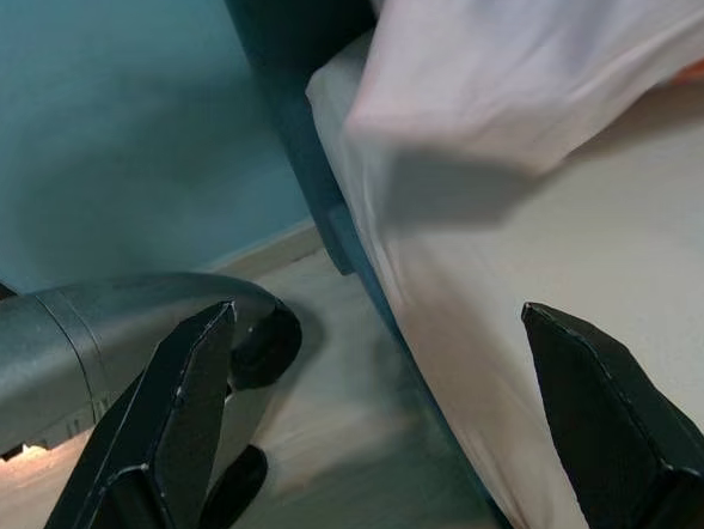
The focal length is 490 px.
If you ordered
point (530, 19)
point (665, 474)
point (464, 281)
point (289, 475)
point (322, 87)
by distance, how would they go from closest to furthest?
point (665, 474) < point (530, 19) < point (464, 281) < point (322, 87) < point (289, 475)

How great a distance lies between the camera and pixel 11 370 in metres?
0.252

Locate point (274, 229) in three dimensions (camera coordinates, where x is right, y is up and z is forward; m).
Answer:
(-0.132, 0.060, 0.818)

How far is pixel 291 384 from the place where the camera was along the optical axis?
775 millimetres

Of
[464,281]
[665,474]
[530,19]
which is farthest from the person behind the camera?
[464,281]

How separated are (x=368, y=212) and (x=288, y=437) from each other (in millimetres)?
506

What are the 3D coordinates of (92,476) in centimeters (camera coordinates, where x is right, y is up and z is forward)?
(-3.5, -2.9, 6.5)

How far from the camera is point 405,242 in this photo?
0.304 meters

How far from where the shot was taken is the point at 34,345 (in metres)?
0.265

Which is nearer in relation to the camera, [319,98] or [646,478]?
[646,478]

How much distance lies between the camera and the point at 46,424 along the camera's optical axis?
274 millimetres

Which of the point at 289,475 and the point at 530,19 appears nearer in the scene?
the point at 530,19

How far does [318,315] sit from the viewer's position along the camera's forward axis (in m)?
0.841

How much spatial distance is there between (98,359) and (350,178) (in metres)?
0.202

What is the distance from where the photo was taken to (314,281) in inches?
34.23

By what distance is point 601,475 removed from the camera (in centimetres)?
8.2

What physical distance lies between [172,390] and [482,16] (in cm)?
18.2

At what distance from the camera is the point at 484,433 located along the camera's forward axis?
26.8 centimetres

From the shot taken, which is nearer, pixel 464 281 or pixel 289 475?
pixel 464 281

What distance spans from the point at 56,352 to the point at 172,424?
243mm

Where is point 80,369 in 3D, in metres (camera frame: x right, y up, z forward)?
(-0.159, -0.061, 0.281)

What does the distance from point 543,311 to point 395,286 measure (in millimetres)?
217
